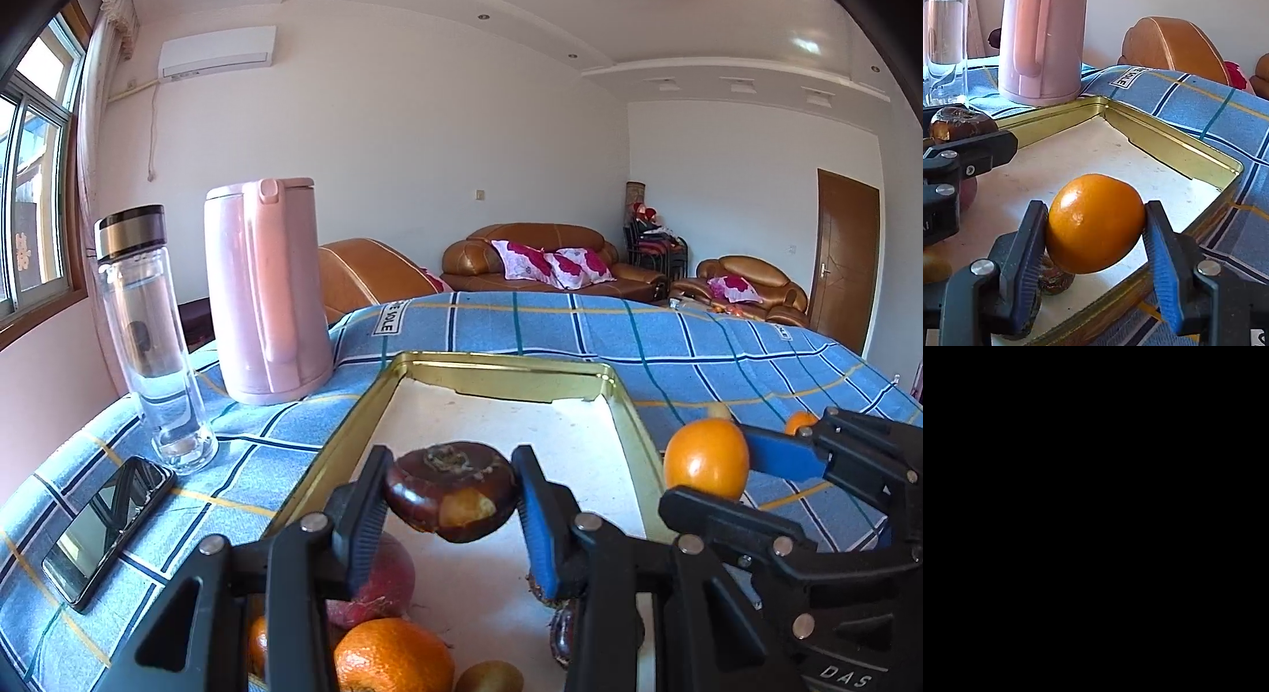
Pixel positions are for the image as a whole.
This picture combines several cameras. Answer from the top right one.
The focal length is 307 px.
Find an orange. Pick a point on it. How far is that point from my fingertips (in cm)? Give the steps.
Where the fingertips would meet: pixel (1095, 214), depth ≈ 12.9 cm
Orange: pixel (1095, 223), depth ≈ 10.1 cm
Forward = object depth − fingertip depth = 10.1 − 12.9 = -2.8 cm
Right of the fingertips ≈ 0.0 cm
Down from the fingertips ≈ -0.5 cm
Distance = √(forward² + right² + down²) = √((-2.8)² + 0.0² + (-0.5)²) = 2.8 cm
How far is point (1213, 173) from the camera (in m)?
0.287
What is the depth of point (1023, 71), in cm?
38.7
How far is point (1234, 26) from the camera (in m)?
2.330
